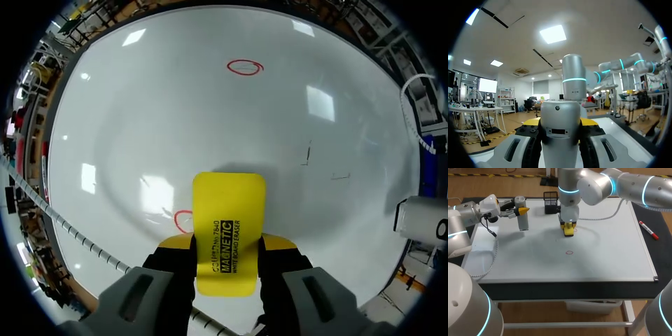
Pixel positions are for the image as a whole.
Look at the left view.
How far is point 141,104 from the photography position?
12.3 centimetres

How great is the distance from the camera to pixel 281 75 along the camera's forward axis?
0.121m

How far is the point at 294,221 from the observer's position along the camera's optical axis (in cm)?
12.1

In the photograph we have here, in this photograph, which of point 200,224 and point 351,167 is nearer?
point 200,224

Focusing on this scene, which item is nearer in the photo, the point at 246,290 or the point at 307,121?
the point at 246,290

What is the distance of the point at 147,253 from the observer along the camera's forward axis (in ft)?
0.405

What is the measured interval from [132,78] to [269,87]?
0.158 m

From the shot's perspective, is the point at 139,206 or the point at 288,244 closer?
the point at 288,244

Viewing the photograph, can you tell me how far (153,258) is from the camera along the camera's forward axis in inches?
2.49

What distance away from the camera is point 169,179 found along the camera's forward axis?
0.123 meters

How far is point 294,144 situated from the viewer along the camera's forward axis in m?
0.121

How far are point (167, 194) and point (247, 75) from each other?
0.135m

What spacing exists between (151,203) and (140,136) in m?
0.066

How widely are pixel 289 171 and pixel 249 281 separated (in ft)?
0.315

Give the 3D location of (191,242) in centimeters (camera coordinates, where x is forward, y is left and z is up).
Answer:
(8.2, 2.2, -4.5)

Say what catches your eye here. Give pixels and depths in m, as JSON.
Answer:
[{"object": "eraser", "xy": [229, 211], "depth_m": 0.089}]

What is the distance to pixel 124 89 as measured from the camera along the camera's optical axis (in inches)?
4.85

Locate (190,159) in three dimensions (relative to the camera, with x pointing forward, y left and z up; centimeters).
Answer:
(12.2, 3.1, 1.0)
